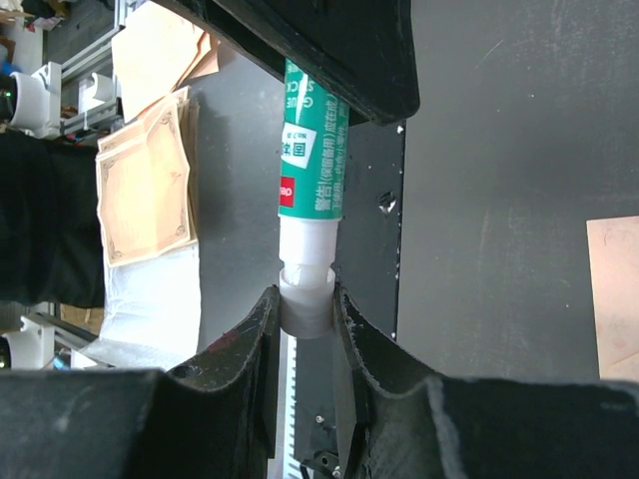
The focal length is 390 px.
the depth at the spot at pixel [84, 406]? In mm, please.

31

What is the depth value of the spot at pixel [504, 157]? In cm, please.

29.8

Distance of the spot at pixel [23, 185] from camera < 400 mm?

no

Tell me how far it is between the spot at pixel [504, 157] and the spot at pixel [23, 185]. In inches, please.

35.5

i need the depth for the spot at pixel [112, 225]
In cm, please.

62.9

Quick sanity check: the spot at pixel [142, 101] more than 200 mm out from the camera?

yes

